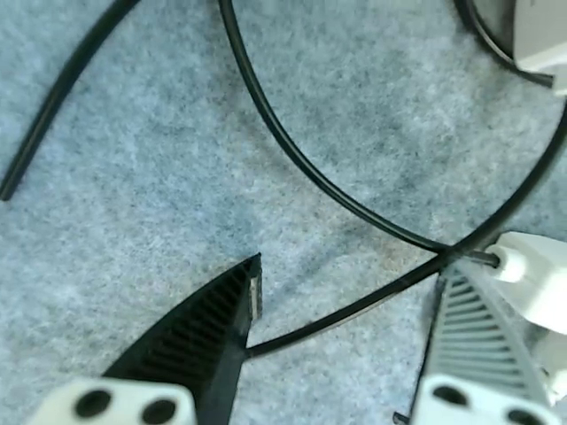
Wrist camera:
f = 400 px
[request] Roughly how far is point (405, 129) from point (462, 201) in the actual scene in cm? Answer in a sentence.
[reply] I'd say 3.1 centimeters.
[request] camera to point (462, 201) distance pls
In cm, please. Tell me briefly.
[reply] 12.9 centimeters.
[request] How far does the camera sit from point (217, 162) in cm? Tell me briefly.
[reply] Looks like 11.6 centimeters.
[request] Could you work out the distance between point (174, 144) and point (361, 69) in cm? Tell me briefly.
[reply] 5.7 centimeters or so.
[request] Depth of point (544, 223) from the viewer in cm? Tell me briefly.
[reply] Somewhere near 13.5 centimeters.
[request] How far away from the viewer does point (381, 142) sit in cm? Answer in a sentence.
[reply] It's roughly 12.0 centimeters from the lens.
